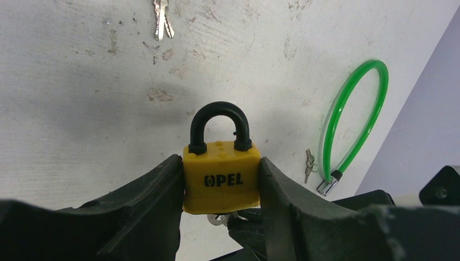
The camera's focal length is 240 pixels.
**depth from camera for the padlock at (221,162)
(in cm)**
12.7

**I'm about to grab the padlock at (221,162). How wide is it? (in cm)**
4.2

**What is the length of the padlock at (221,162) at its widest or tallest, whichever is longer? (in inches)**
2.5

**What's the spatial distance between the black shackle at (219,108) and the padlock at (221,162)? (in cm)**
2.9

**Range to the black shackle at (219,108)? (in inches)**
5.0

